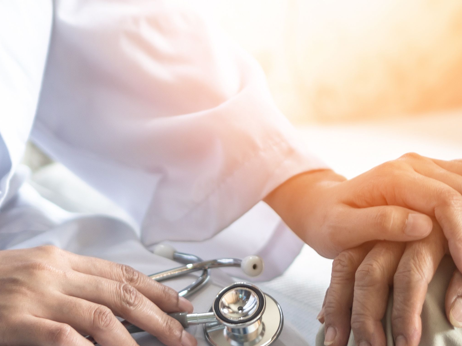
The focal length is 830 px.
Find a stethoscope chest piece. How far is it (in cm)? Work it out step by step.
Position in the image: (244, 320)
Edges: (208, 341), (276, 302)
Apparent span = √((276 − 208)² + (341 − 302)²) = 78 px
Physical span ≈ 4.4 cm
Distance from the camera = focal length × physical span / apparent span = 830 × 4.4 / 78 = 46.8 cm
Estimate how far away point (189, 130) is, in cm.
55.0
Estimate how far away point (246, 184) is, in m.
0.549
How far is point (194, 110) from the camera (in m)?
0.565
